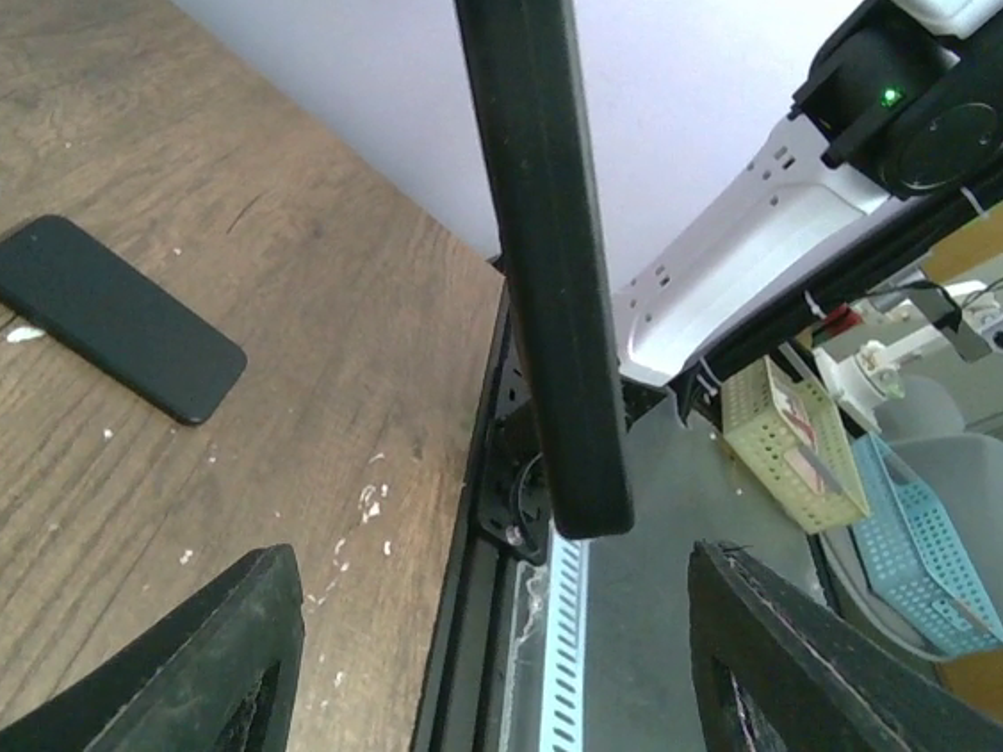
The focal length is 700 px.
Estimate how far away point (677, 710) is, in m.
0.547
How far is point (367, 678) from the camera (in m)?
0.388
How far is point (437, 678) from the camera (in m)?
0.422
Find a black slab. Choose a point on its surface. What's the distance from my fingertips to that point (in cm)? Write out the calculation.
Where the fingertips would meet: pixel (494, 584), depth ≈ 9.5 cm
Black slab: pixel (109, 318), depth ≈ 40.3 cm
Forward = object depth − fingertip depth = 40.3 − 9.5 = 30.8 cm
Right of the fingertips ≈ -22.2 cm
Down from the fingertips ≈ -4.2 cm
Straight-line distance = √(forward² + right² + down²) = √(30.8² + (-22.2)² + (-4.2)²) = 38.2 cm
